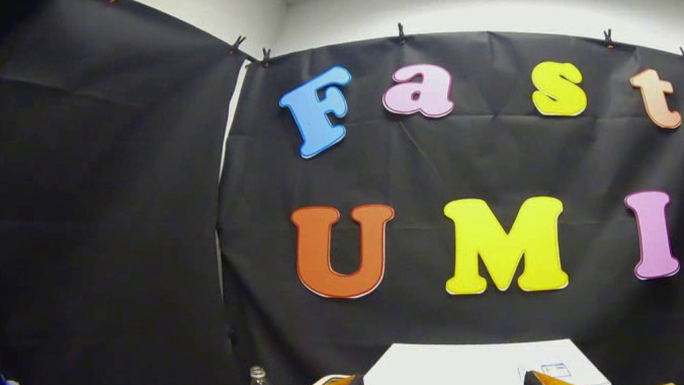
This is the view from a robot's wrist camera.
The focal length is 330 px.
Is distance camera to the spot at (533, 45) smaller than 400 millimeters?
No.
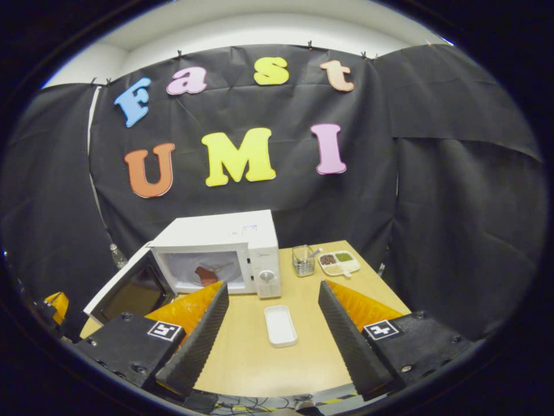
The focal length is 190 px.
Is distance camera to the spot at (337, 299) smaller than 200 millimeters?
Yes.
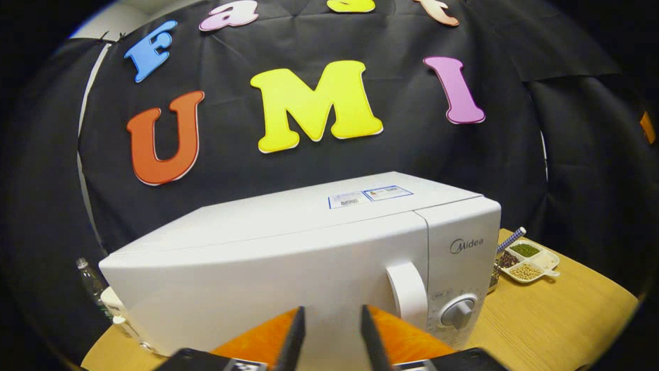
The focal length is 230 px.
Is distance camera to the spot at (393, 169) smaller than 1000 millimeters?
Yes.
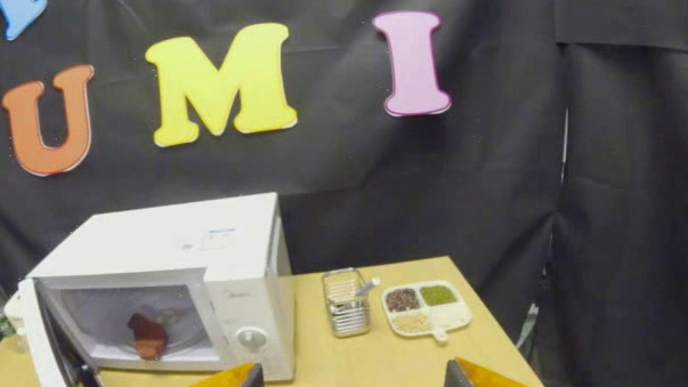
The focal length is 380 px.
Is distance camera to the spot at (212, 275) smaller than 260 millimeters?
No.
